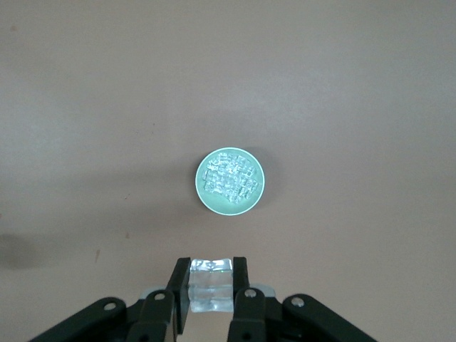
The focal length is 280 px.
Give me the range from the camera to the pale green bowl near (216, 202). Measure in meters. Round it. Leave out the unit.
0.57
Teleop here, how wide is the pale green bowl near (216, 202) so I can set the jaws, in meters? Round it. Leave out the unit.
0.14
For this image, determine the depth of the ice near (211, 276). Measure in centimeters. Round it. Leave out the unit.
14
